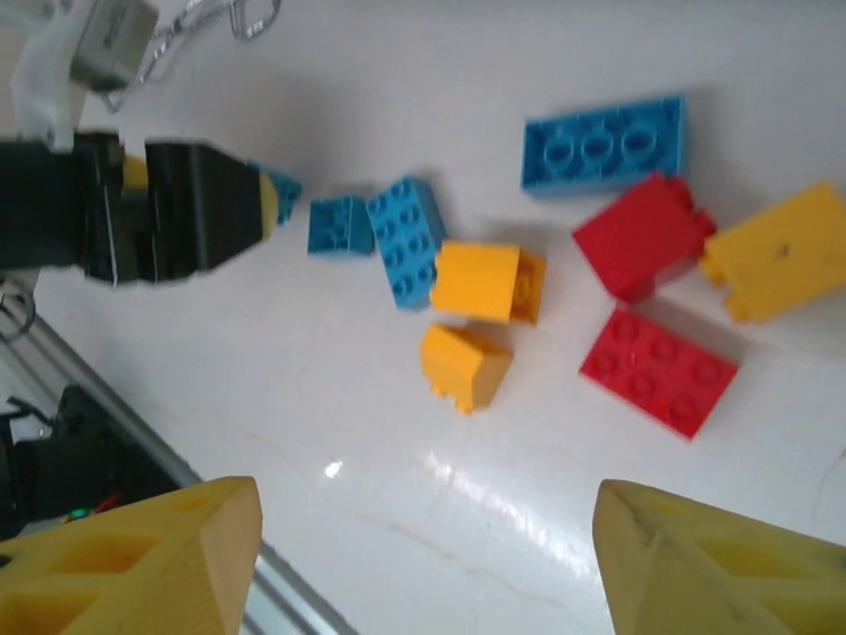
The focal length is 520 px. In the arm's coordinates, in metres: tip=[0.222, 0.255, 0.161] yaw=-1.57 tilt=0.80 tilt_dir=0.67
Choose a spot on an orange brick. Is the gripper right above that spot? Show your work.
Orange brick: pixel (465, 364)
Spot straight below the gripper: (616, 436)
Offset right in the picture ≈ -0.055 m
Offset up in the picture ≈ 0.030 m
Picture right, in the arm's axes = (cos(yaw), sin(yaw)) = (cos(-1.57), sin(-1.57)) = (0.001, -1.000)
Picture up, in the arm's axes = (-sin(yaw), cos(yaw)) = (1.000, 0.001)
Move = offset right × picture right + offset up × picture up = -0.055 × (0.001, -1.000) + 0.030 × (1.000, 0.001) = (0.030, 0.055) m
Goal = tip + move = (0.222, 0.255) + (0.030, 0.055) = (0.252, 0.310) m
Distance to move = √(0.030² + 0.055²) = 0.063 m
Lined up (within 0.02 m)? 0.063 ≥ 0.02, so no
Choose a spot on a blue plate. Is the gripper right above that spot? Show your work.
Blue plate: pixel (604, 144)
Spot straight below the gripper: (616, 436)
Offset right in the picture ≈ 0.005 m (as if seen from straight overhead; perspective puts the point's pixel left of the landing spot)
Offset up in the picture ≈ 0.120 m
Picture right, in the arm's axes = (cos(yaw), sin(yaw)) = (cos(-1.57), sin(-1.57)) = (0.001, -1.000)
Picture up, in the arm's axes = (-sin(yaw), cos(yaw)) = (1.000, 0.001)
Move = offset right × picture right + offset up × picture up = 0.005 × (0.001, -1.000) + 0.120 × (1.000, 0.001) = (0.120, -0.005) m
Goal = tip + move = (0.222, 0.255) + (0.120, -0.005) = (0.342, 0.250) m
Distance to move = √(0.120² + (-0.005)²) = 0.120 m
Lined up (within 0.02 m)? 0.120 ≥ 0.02, so no
